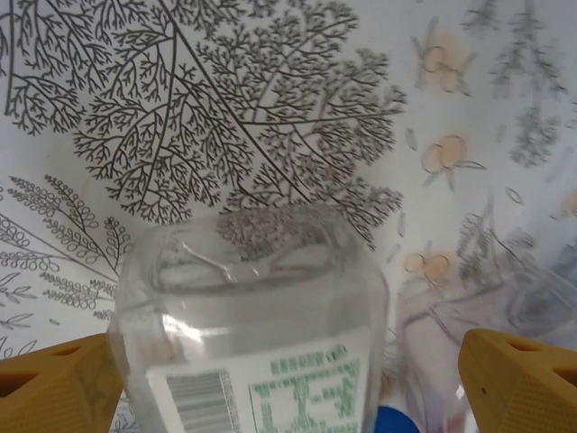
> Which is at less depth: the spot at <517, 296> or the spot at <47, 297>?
The spot at <47, 297>.
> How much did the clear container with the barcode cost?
I can't tell its price from the photo.
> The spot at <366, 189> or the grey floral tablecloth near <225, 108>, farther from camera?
The spot at <366, 189>.
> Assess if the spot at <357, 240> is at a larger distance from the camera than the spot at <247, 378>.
Yes.
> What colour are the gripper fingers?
Orange
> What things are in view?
Two clear plastic containers, a white cloth with a plant pattern, a blue round object partly in view, and two orange gripper fingers.
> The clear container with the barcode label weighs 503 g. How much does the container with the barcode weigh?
503 g
